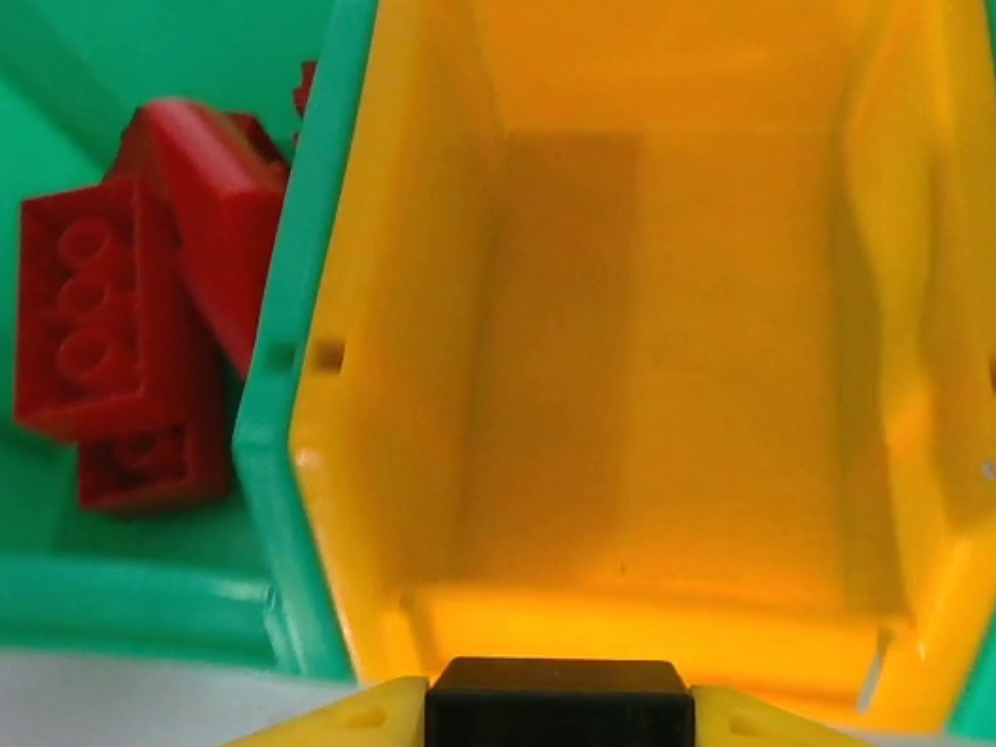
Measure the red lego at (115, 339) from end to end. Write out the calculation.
Real size ~ 6.8 cm
Edges: (115, 178), (115, 436)
Apparent size = 436 - 178 = 258 px
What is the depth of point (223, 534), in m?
0.206
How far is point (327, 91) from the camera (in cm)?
15.1
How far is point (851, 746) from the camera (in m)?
0.074
